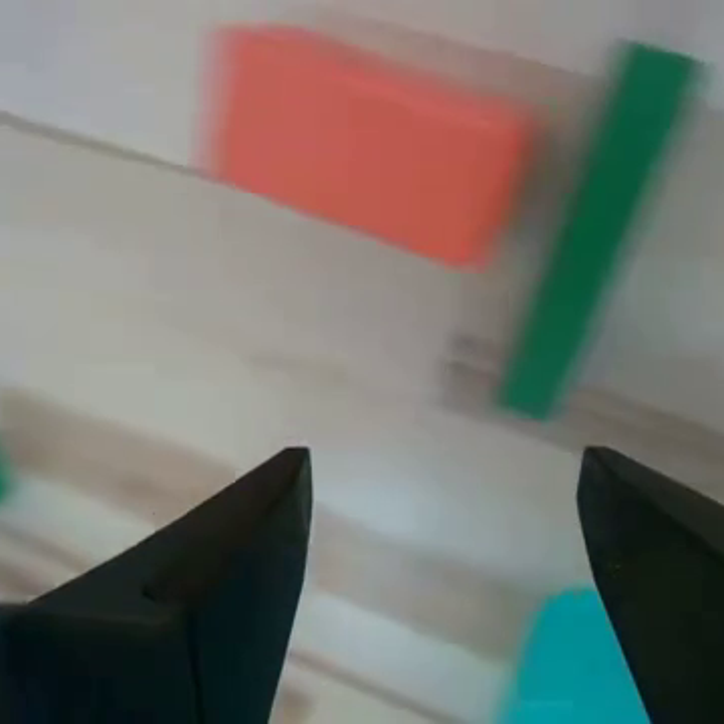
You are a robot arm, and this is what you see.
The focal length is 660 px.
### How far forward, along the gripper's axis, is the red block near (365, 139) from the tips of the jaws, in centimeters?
3.1 cm.

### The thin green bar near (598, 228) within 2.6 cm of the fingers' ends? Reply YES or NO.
NO.

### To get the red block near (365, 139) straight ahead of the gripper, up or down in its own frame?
Up.

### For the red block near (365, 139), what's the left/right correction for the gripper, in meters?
Left: 0.015 m.

